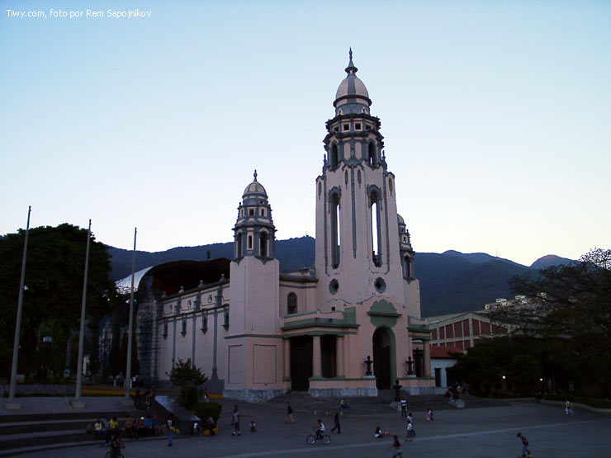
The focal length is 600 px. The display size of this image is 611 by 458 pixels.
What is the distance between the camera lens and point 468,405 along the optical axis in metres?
45.2

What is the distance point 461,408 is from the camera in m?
43.3

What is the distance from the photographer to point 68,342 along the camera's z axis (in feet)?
203

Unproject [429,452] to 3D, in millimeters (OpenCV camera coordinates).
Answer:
(4493, 8090, 21734)

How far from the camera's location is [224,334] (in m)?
52.1

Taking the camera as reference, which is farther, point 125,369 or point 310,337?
point 125,369

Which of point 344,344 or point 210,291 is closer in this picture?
point 344,344

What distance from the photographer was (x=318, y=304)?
173 ft

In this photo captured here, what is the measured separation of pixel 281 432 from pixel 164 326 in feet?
123

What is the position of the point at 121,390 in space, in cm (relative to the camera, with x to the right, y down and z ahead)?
(-1429, 1259, 4675)

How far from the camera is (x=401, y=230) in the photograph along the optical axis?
6166 cm

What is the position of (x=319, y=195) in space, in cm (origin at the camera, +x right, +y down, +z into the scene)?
(124, -301, 5472)

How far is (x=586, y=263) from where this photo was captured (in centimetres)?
4588

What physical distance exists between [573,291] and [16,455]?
38961 mm

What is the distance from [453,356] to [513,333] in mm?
11780

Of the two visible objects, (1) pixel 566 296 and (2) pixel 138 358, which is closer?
(1) pixel 566 296

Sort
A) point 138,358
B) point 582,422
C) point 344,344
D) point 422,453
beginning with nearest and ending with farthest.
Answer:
point 422,453 < point 582,422 < point 344,344 < point 138,358

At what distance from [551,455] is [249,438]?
1276 centimetres

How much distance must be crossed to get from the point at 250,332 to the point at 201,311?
35.5 ft

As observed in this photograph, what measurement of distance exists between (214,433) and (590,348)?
27.5m

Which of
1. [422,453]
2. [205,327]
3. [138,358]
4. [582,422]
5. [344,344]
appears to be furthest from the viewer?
[138,358]

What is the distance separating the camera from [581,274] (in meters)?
45.2

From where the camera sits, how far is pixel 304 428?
31203 mm
